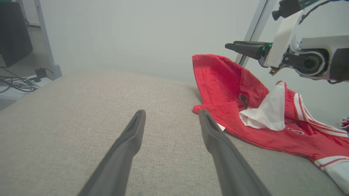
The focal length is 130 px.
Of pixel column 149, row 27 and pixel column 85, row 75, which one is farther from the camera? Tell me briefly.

Pixel column 149, row 27 is the more distant one.

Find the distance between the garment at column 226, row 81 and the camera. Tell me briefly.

That's 359 millimeters.

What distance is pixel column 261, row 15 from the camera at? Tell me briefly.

About 612 millimeters from the camera.

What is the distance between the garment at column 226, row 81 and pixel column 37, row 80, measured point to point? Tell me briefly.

About 1255 millimeters apart.

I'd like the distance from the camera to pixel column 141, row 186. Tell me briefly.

It's 170 millimeters away.

